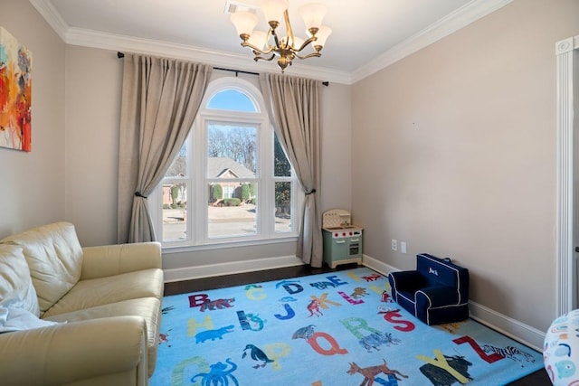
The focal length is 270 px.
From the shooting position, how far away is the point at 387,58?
330 centimetres

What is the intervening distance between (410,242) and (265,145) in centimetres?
217

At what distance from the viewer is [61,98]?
270cm

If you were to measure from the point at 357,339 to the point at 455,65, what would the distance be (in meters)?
2.59

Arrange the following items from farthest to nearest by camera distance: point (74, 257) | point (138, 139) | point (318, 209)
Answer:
1. point (318, 209)
2. point (138, 139)
3. point (74, 257)

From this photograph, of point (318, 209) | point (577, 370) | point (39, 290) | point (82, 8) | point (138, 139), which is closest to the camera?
point (577, 370)

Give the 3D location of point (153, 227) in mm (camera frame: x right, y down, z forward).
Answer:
(-1580, 399, 3119)

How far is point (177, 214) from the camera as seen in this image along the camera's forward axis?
334 cm

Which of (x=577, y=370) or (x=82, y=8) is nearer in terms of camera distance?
(x=577, y=370)

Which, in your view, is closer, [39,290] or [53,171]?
[39,290]

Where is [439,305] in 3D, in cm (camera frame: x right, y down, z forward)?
(126, 94, 226)

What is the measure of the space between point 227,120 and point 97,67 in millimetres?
1458

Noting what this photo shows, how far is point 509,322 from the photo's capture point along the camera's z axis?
2.14 metres

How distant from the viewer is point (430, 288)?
232cm

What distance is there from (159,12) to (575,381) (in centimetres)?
364

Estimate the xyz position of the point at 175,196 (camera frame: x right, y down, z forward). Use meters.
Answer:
(-1.40, 0.04, 3.31)

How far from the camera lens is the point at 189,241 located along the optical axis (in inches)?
132

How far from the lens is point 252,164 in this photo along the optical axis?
12.0 ft

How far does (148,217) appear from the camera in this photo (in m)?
3.00

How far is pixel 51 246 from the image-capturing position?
6.04 ft

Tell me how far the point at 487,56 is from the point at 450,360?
240 cm

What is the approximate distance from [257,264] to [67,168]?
2.41m

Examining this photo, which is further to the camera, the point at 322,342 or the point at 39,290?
the point at 322,342
